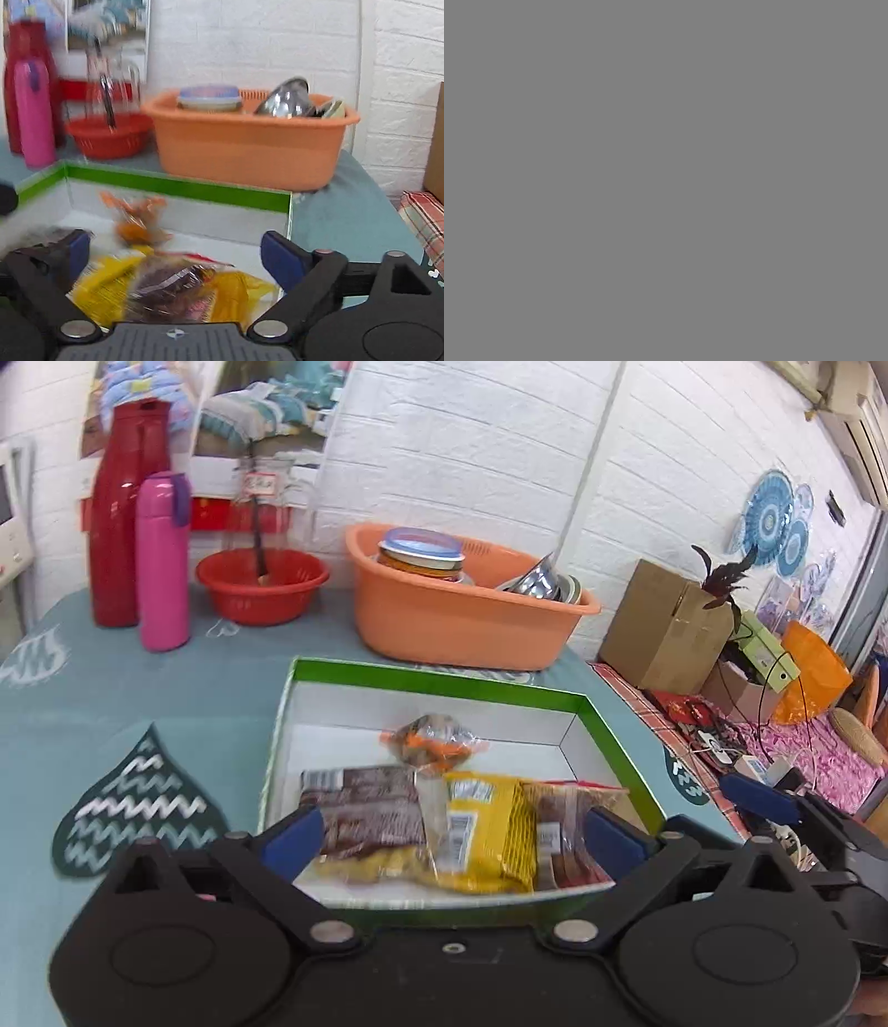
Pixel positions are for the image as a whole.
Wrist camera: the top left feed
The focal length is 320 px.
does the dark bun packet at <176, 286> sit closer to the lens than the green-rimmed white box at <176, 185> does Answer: yes
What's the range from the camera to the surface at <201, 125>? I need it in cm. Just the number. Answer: 42.6
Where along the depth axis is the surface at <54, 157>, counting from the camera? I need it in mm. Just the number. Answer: 548
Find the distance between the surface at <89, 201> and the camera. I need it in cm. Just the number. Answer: 38.4
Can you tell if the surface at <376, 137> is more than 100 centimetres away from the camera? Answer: no
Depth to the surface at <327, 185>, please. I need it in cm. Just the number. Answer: 50.1
